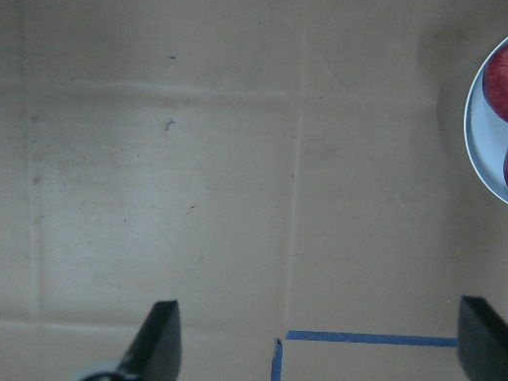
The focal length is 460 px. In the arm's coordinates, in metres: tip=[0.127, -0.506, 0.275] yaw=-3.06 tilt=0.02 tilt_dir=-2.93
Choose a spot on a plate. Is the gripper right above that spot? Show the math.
Plate: at (489, 135)
Spot straight below the gripper: (292, 178)
Gap right in the picture ≈ 0.181 m
Gap up in the picture ≈ 0.037 m
Picture right, in the arm's axes = (cos(yaw), sin(yaw)) = (cos(-3.06), sin(-3.06)) = (-0.997, -0.082)
Picture up, in the arm's axes = (-sin(yaw), cos(yaw)) = (0.082, -0.997)
Move = gap right × picture right + gap up × picture up = 0.181 × (-0.997, -0.082) + 0.037 × (0.082, -0.997) = (-0.177, -0.052) m
Goal = tip + move = (0.127, -0.506) + (-0.177, -0.052) = (-0.050, -0.558) m
Length of the move = √((-0.177)² + (-0.052)²) = 0.184 m
Lined up (within 0.02 m)? 0.184 ≥ 0.02, so no
